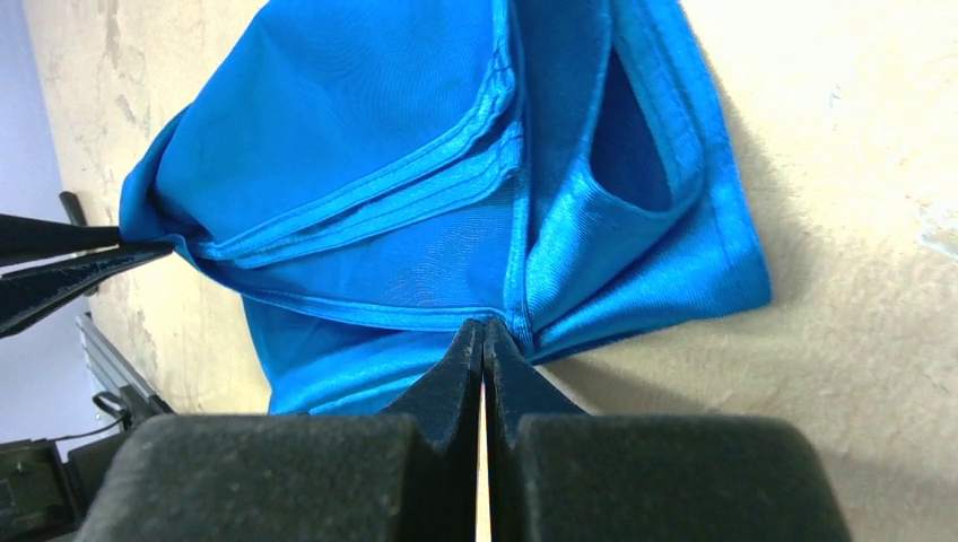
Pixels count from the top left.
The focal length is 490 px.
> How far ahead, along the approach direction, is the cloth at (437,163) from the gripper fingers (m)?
It's 0.035 metres.
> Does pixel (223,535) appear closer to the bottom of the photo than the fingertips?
Yes.
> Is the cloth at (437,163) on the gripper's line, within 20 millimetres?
No.
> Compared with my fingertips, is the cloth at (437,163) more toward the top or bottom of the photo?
The cloth at (437,163) is closer to the top edge than the fingertips.
